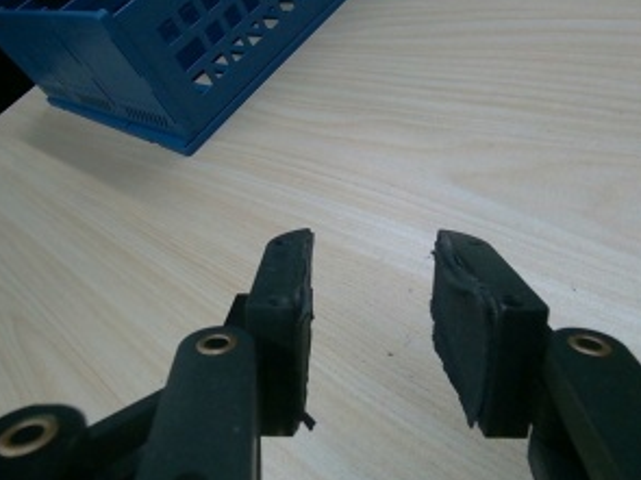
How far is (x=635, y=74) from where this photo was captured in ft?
0.69

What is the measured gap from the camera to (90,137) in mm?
379

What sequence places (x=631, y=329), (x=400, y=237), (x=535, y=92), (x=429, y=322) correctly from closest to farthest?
(x=631, y=329) → (x=429, y=322) → (x=400, y=237) → (x=535, y=92)

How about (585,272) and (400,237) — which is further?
(400,237)

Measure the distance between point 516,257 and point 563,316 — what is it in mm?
29

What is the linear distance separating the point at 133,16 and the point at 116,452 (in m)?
0.26

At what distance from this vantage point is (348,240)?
8.45 inches

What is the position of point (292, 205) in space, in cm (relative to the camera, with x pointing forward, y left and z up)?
(24.3, 1.4, 1.8)

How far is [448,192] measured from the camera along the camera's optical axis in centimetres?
21.0

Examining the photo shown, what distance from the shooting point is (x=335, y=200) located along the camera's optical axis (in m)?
0.23

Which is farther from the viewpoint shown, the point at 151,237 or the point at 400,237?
the point at 151,237

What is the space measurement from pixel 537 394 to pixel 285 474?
0.11 metres

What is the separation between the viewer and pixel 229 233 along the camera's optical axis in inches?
9.74

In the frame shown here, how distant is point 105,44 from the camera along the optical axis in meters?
0.27

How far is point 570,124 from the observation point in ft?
0.68

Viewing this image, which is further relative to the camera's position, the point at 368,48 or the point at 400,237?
the point at 368,48

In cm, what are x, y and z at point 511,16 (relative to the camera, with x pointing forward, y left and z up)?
(27.3, -11.3, 13.2)

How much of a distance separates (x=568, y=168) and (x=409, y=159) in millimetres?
71

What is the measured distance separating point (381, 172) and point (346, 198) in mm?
22

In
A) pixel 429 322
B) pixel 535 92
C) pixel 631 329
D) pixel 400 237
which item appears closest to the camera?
pixel 631 329

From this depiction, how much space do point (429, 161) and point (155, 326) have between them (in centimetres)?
15.3

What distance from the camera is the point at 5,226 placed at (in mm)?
341

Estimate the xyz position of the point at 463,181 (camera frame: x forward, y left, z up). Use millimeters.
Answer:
(211, -65, 26)
